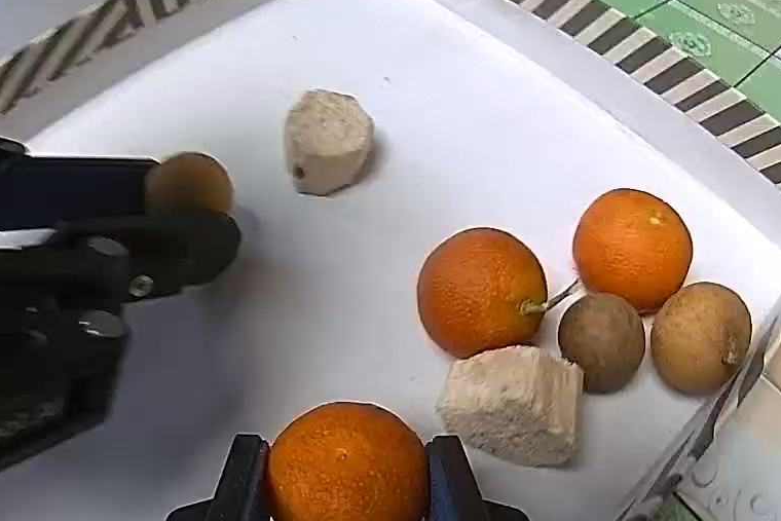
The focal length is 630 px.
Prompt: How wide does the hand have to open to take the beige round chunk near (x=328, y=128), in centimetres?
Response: 2.5 centimetres

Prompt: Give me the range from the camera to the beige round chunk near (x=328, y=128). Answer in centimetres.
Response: 17.7 centimetres

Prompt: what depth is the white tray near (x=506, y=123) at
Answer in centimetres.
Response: 19.7 centimetres

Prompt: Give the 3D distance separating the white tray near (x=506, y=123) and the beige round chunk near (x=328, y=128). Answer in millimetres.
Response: 61 millimetres

